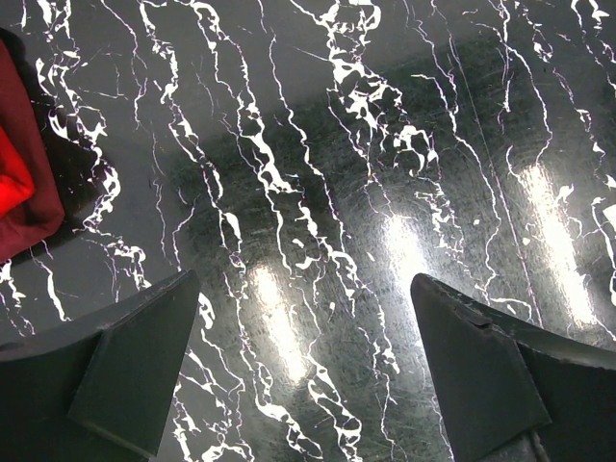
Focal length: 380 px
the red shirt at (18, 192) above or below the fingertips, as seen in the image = Above.
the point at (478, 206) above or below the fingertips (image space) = Above.
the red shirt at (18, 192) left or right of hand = Left.
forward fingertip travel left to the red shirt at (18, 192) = 14.5 centimeters.
